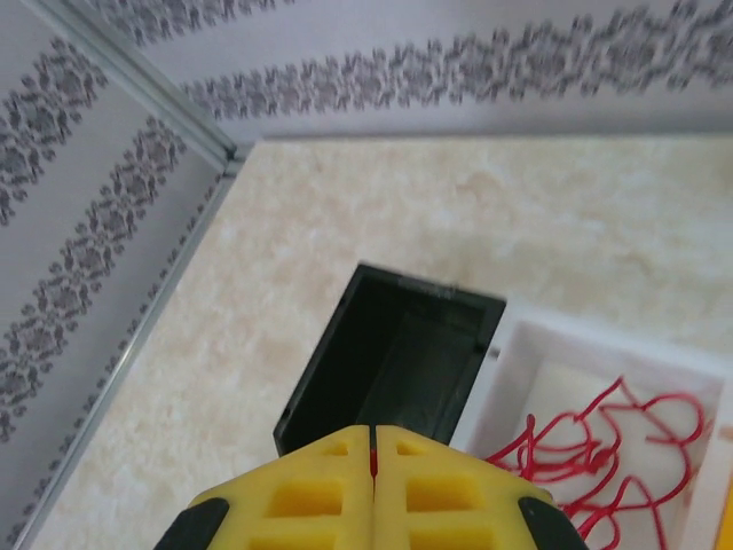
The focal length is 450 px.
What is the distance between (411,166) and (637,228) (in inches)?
8.91

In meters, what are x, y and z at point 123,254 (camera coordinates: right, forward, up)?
(-0.348, 0.640, 0.036)

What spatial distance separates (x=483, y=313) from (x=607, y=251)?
0.126 meters

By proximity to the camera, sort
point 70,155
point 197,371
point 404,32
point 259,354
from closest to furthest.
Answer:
1. point 404,32
2. point 259,354
3. point 197,371
4. point 70,155

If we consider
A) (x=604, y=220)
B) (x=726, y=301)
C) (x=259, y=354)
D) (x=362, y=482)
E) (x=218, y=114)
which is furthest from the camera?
(x=218, y=114)

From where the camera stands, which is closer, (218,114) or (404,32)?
(404,32)

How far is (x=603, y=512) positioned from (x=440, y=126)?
0.372 m

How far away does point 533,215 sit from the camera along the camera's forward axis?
38.1 cm

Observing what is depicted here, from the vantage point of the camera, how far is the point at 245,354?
0.476m

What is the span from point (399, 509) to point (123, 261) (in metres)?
0.682

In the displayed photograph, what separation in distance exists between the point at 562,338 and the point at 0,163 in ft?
2.025

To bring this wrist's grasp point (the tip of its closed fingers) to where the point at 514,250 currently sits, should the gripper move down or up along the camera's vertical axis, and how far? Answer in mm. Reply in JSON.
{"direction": "up", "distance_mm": 60}

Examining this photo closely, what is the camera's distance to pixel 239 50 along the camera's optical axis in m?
0.498

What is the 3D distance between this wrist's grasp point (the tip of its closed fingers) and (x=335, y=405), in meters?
0.262

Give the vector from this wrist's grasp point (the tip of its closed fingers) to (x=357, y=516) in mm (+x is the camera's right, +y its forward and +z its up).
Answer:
(-2, -34, 4)

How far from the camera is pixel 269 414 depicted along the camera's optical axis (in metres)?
0.426

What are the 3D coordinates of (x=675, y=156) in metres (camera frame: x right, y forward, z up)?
(0.238, 0.343, 0.095)

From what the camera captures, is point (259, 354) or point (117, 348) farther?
point (117, 348)

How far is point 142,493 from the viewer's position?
461 millimetres

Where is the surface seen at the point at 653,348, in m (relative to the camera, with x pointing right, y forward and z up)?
(0.145, 0.226, -0.035)

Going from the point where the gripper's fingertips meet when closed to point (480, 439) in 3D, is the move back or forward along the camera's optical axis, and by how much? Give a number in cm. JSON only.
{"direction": "forward", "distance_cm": 16.7}

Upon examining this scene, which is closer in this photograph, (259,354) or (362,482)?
(362,482)

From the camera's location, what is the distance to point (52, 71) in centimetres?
53.7

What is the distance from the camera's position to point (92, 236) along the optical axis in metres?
0.604

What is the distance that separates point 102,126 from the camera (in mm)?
590

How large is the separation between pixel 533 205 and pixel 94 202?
0.552m

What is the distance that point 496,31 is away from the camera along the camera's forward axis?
34.9cm
